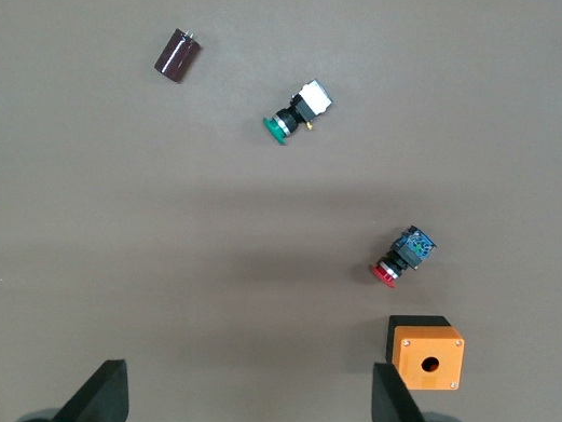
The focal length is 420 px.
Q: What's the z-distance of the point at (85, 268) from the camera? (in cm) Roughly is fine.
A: approximately 55 cm
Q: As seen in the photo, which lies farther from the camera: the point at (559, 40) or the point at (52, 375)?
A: the point at (52, 375)
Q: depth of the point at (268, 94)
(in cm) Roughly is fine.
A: approximately 50 cm
